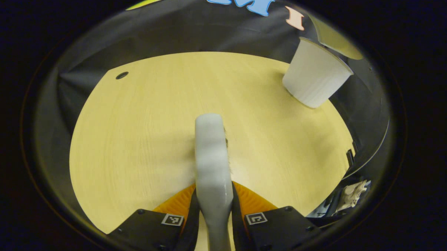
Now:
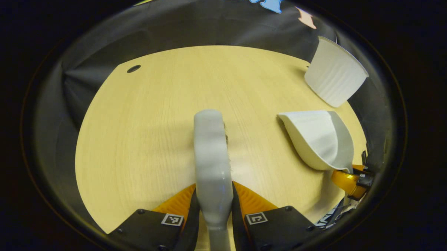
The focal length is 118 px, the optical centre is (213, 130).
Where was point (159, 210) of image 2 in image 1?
on the gripper
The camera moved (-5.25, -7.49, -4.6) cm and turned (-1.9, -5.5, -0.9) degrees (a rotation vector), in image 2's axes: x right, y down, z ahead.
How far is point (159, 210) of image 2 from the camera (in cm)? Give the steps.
In image 1: it moves with the camera, so can't triangulate
Depth by eye ≈ 7.5 cm
